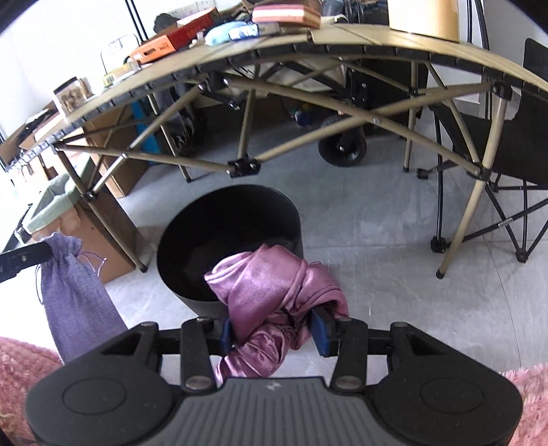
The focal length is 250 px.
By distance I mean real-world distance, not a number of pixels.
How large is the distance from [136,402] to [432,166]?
1010 mm

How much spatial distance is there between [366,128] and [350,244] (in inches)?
23.51

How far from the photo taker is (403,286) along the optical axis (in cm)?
53.3

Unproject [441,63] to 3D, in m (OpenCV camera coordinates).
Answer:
(0.148, -0.163, 0.144)

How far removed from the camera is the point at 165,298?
63.2cm

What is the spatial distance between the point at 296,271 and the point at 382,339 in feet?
0.153

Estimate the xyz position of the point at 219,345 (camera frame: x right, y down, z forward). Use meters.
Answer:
(-0.021, 0.037, 0.089)

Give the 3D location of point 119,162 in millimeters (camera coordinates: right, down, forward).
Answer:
(-292, -157, 393)

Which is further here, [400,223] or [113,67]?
[113,67]

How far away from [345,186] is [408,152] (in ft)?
0.822

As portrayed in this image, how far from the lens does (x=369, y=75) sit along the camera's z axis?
23.26 inches

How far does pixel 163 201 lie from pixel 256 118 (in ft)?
2.260

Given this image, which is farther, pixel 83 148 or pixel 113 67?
pixel 113 67

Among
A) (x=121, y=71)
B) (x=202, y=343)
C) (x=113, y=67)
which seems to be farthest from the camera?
(x=113, y=67)

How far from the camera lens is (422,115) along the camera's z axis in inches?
40.31

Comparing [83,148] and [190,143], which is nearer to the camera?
[83,148]

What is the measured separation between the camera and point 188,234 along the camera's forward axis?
1.396ft

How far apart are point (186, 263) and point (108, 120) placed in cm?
83.8

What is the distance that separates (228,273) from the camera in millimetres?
114

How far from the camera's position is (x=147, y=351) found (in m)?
0.067

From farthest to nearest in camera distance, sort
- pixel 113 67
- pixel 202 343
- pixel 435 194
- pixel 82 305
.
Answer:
pixel 113 67 > pixel 435 194 > pixel 82 305 > pixel 202 343

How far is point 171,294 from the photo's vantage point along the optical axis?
63.8 centimetres

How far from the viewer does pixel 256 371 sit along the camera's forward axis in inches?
3.88
